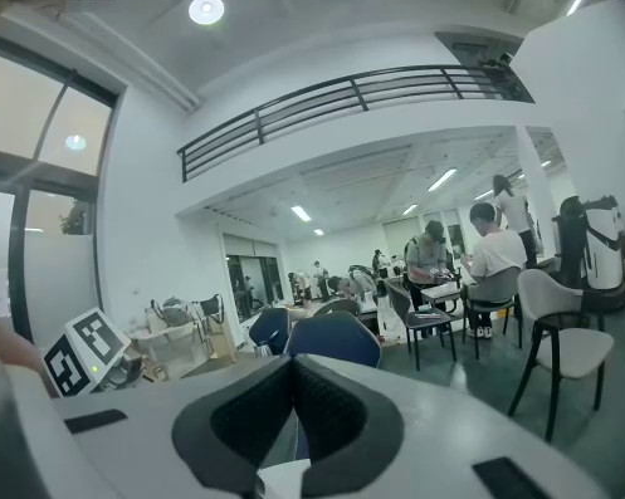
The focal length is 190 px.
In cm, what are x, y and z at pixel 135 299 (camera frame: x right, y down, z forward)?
(-227.6, 63.8, 179.9)

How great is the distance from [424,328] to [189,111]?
5529mm

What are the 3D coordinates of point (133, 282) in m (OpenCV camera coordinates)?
(-2.322, 0.411, 1.843)

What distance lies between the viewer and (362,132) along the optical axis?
2306 millimetres

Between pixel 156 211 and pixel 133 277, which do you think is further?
pixel 156 211

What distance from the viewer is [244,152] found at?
8.474ft

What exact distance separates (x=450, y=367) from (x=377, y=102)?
11.492 feet

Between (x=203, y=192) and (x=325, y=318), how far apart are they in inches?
110.37

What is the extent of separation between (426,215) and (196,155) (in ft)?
24.165

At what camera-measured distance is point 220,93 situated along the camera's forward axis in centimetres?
307.2

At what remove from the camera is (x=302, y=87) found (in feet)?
8.964

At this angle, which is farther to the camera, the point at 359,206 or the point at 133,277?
the point at 359,206

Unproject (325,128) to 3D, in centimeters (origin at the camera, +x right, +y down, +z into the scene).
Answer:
(20.0, -165.7, 239.1)

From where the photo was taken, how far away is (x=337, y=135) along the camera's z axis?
2.360 metres

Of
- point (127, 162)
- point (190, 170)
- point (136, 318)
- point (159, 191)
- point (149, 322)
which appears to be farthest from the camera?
point (190, 170)

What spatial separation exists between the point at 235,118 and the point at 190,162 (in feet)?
3.842

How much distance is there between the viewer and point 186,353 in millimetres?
2129

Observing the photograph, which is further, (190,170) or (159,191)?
(190,170)

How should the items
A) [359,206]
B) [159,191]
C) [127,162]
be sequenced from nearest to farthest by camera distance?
[127,162] → [159,191] → [359,206]

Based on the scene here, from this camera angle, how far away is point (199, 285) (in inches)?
119.70

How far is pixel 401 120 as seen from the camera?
7.306 ft

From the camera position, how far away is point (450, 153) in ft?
10.894

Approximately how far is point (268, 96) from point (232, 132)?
0.944m
